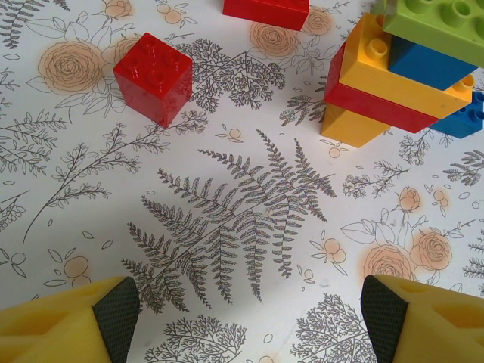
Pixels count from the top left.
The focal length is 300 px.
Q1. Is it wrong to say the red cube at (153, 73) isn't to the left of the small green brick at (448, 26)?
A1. Yes.

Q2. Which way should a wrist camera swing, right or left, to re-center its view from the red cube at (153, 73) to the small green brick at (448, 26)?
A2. Right.

